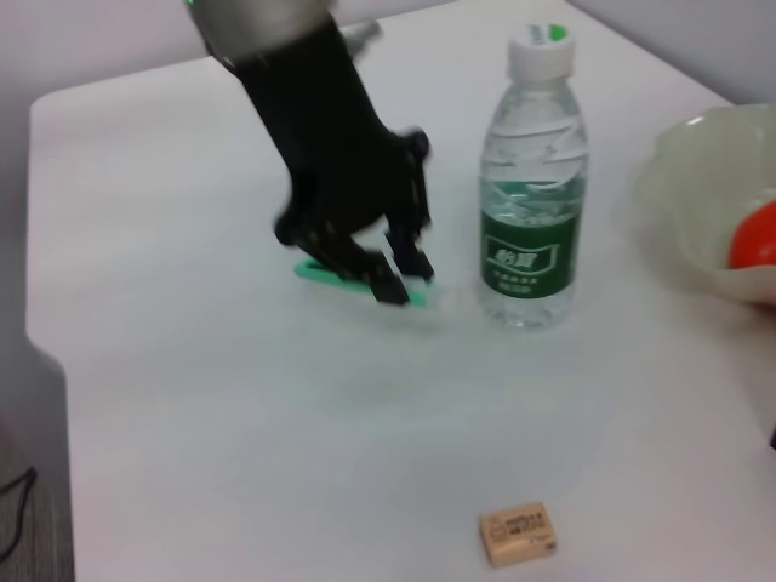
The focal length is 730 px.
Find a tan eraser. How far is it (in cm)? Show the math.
Position in the image: (519, 536)
Edge pixels: (483, 543), (552, 526)
Size in pixels = sqrt((552 - 483)^2 + (543 - 526)^2) = 71 px
Real size ≈ 3.4 cm
Depth = focal length * real size / size in pixels = 730 * 3.4 / 71 = 35.0 cm
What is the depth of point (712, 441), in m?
0.389
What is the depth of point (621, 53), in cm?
75.2
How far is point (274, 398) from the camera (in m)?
0.435
